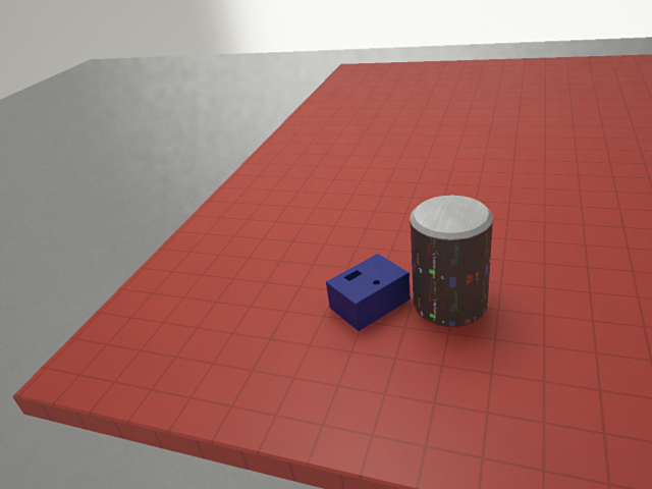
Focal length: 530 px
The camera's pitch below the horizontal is 33 degrees.
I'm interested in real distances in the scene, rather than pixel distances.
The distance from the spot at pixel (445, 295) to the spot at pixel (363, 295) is 0.079 metres.
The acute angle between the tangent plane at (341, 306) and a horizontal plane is 90 degrees.
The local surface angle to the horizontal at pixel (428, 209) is 0 degrees.
